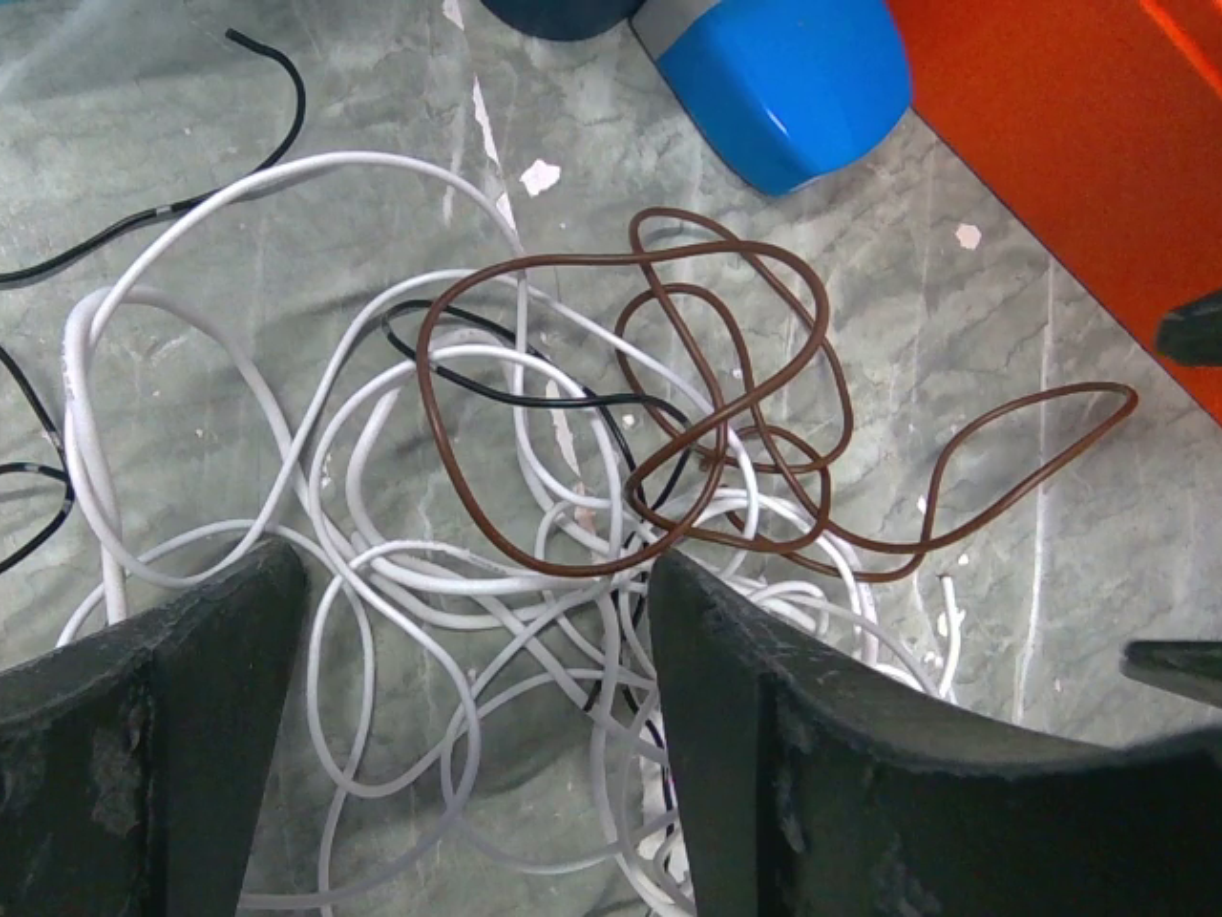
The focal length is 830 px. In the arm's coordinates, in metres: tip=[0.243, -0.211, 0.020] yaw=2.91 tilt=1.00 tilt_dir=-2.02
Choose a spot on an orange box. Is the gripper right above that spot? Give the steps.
Orange box: pixel (1117, 109)
Spot straight below the gripper: (454, 557)
Error right in the image: about 0.130 m
Error up in the image: about 0.093 m
Image right, in the arm's axes = (cos(yaw), sin(yaw)) = (cos(2.91), sin(2.91)) = (-0.973, 0.230)
Image up, in the arm's axes = (-sin(yaw), cos(yaw)) = (-0.230, -0.973)
Move = error right * image right + error up * image up = 0.130 * (-0.973, 0.230) + 0.093 * (-0.230, -0.973) = (-0.148, -0.061) m
New position = tip + move = (0.243, -0.211) + (-0.148, -0.061) = (0.095, -0.272) m
Distance to move = sqrt((-0.148)^2 + (-0.061)^2) = 0.160 m
Lined up (within 0.02 m)? 0.160 >= 0.02, so no
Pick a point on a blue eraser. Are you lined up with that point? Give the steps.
Blue eraser: pixel (785, 67)
Spot straight below the gripper: (454, 557)
Error right in the image: about 0.060 m
Error up in the image: about 0.098 m
Image right, in the arm's axes = (cos(yaw), sin(yaw)) = (cos(2.91), sin(2.91)) = (-0.973, 0.230)
Image up, in the arm's axes = (-sin(yaw), cos(yaw)) = (-0.230, -0.973)
Move = error right * image right + error up * image up = 0.060 * (-0.973, 0.230) + 0.098 * (-0.230, -0.973) = (-0.081, -0.082) m
New position = tip + move = (0.243, -0.211) + (-0.081, -0.082) = (0.162, -0.293) m
Distance to move = sqrt((-0.081)^2 + (-0.082)^2) = 0.115 m
Lined up (within 0.02 m)? 0.115 >= 0.02, so no
